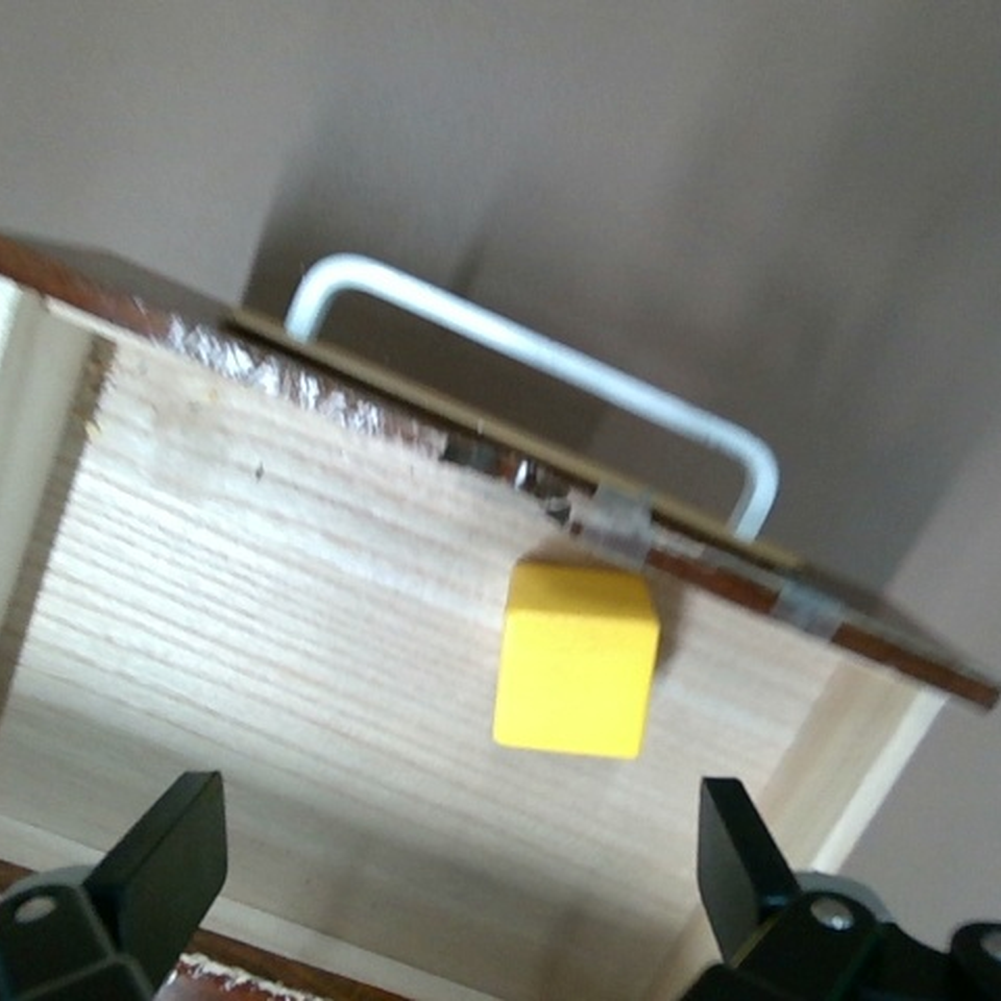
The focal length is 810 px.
**Question:** If a person looks straight into the lens, is the yellow block at column 580, row 624 on their left side relative to the handle?
[a] yes [b] no
**Answer:** [a]

**Question:** After rotating this photo by 360 degrees, is the handle to the left or right of the yellow block at column 580, row 624?
[a] left [b] right
**Answer:** [a]

**Question:** Reading the image line by line, starting at the top like a page of text, which of the handle or the yellow block at column 580, row 624 comes earlier?
[a] the yellow block [b] the handle
**Answer:** [b]

**Question:** If each object's y is its pixel distance from the top edge of the image, which is nearer zero, the handle or the yellow block at column 580, row 624?
[a] the handle [b] the yellow block
**Answer:** [a]

